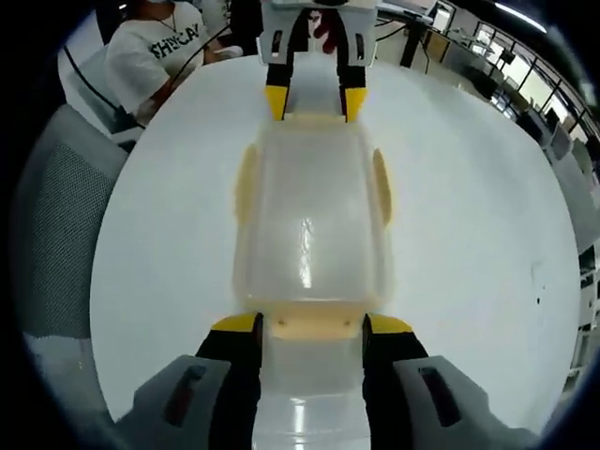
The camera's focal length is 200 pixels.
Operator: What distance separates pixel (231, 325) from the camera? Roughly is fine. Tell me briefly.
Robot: The camera sees pixel (231, 325) at a depth of 8 cm.
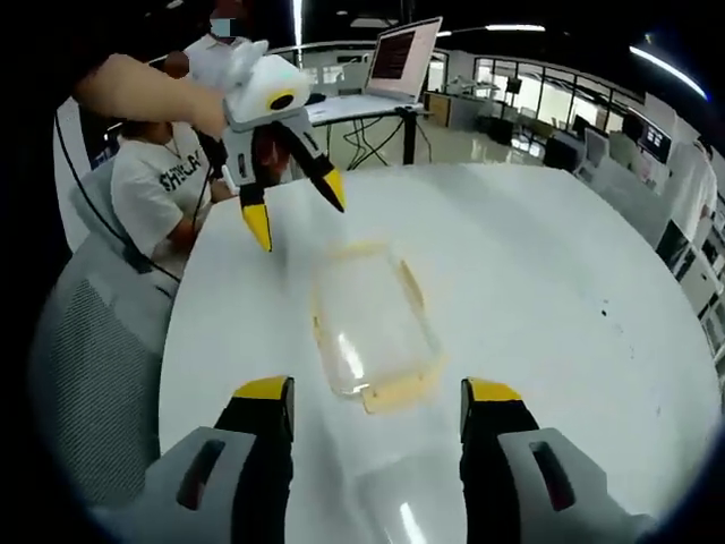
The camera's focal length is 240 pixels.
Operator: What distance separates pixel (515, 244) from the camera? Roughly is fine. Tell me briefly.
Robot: The camera sees pixel (515, 244) at a depth of 33 cm.
